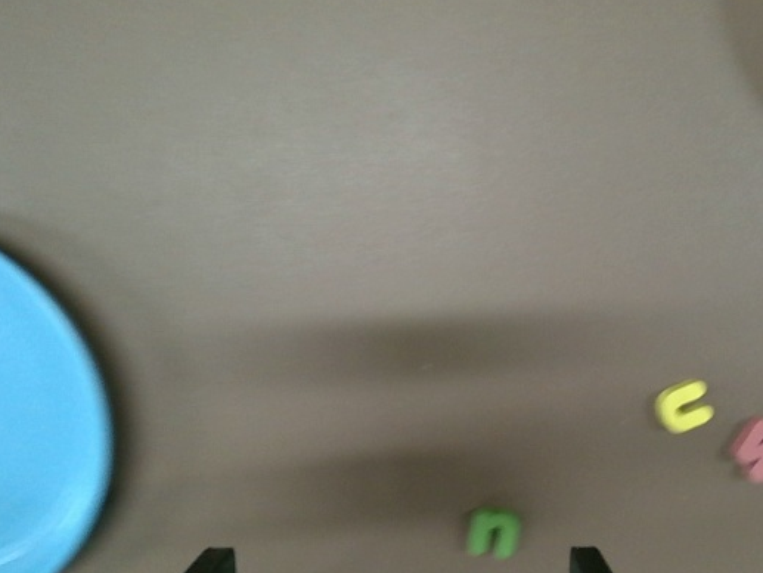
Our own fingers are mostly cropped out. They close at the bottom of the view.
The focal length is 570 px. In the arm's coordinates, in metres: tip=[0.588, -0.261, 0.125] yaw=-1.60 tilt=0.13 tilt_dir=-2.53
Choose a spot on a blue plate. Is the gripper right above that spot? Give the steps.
Blue plate: at (37, 414)
Spot straight below the gripper: (399, 415)
Gap right in the image ≈ -0.172 m
Gap up in the image ≈ 0.010 m
Image right, in the arm's axes = (cos(yaw), sin(yaw)) = (cos(-1.60), sin(-1.60)) = (-0.029, -1.000)
Image up, in the arm's axes = (-sin(yaw), cos(yaw)) = (1.000, -0.029)
Move = gap right × image right + gap up × image up = -0.172 × (-0.029, -1.000) + 0.010 × (1.000, -0.029) = (0.015, 0.172) m
Target = tip + move = (0.588, -0.261) + (0.015, 0.172) = (0.603, -0.089) m
Distance to move = √(0.015² + 0.172²) = 0.173 m
Lined up (within 0.02 m)? 0.173 ≥ 0.02, so no
